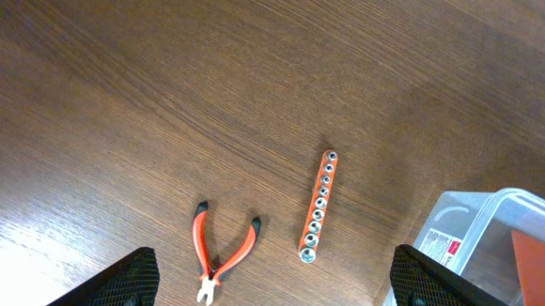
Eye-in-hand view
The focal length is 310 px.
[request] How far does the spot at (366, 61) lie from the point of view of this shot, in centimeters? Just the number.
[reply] 34.5
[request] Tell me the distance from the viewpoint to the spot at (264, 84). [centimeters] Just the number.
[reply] 34.5
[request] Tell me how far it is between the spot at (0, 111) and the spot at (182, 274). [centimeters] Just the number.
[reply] 27.4
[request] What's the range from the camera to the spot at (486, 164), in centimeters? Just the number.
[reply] 34.0
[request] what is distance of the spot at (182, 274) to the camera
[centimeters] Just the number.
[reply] 33.6
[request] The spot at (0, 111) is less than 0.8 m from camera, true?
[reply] Yes
